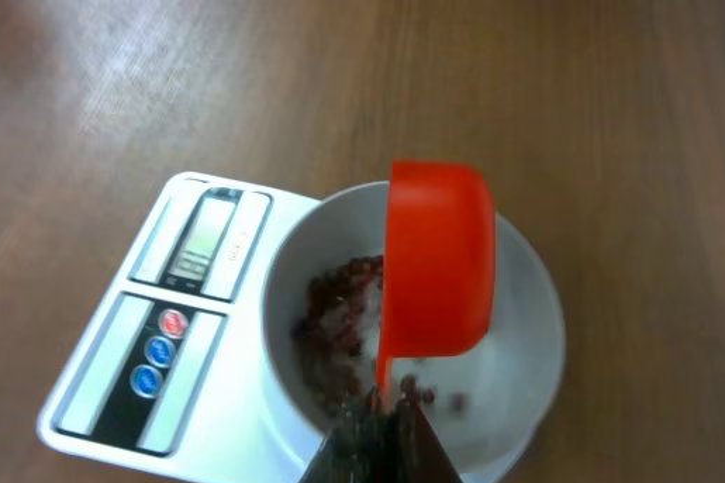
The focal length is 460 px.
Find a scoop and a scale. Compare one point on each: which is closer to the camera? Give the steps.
Scoop: pixel (441, 216), depth ≈ 10.3 cm
Scale: pixel (169, 406), depth ≈ 20.4 cm
Depths: 10.3 < 20.4
Closer to the camera: scoop
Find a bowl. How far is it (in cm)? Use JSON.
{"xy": [507, 373], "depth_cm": 20.7}
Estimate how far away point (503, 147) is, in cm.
34.6
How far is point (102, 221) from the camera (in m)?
0.258
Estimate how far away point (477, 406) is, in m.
0.206
